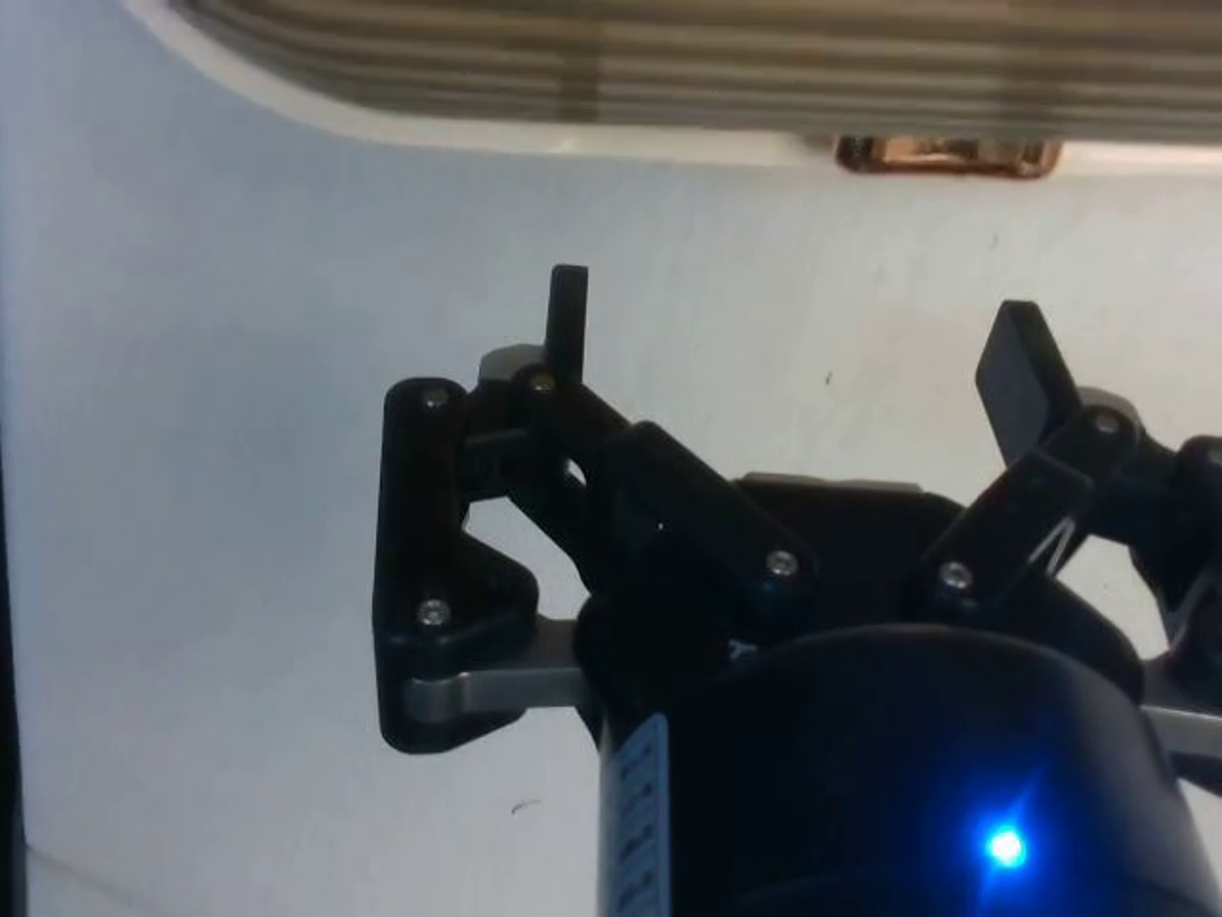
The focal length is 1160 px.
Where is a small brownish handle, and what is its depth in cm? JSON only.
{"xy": [946, 153], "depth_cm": 37.2}
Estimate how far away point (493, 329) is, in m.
0.413
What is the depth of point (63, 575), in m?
0.468
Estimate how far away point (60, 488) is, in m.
0.447
